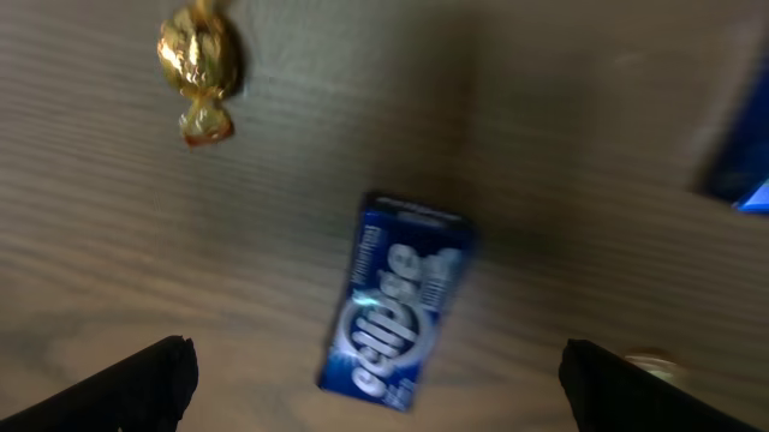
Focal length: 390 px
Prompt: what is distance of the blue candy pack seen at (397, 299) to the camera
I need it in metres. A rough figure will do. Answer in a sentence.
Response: The range from the camera to the blue candy pack seen at (397, 299) is 0.14 metres.

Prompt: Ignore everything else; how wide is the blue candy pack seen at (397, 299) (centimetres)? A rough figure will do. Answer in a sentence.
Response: A grasp on the blue candy pack seen at (397, 299) requires a jaw opening of about 4 centimetres.

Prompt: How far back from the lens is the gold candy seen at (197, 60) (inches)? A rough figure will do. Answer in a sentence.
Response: The gold candy seen at (197, 60) appears at a camera distance of 5 inches.

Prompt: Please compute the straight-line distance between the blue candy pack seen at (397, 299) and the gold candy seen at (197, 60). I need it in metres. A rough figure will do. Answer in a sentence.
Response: The blue candy pack seen at (397, 299) and the gold candy seen at (197, 60) are 0.10 metres apart.

